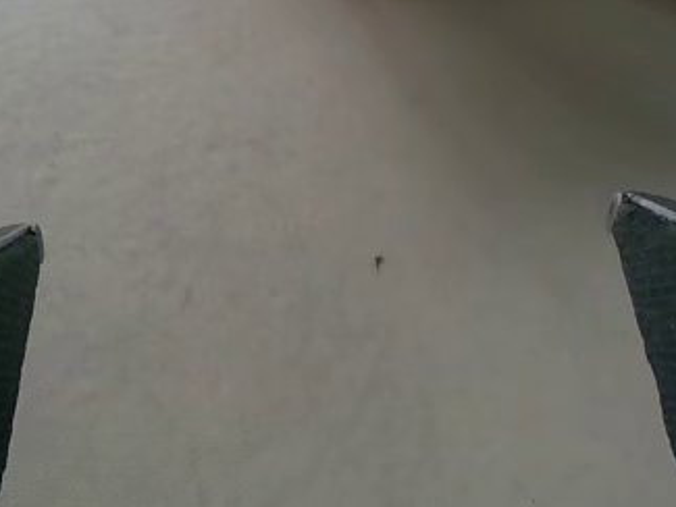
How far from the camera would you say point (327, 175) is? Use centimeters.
The camera is 17.1cm from point (327, 175).
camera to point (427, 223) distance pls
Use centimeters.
Close to 17.2cm.
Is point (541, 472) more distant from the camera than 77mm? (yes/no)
yes
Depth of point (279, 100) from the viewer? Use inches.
Estimated at 7.0in.
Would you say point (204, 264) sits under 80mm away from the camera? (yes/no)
no
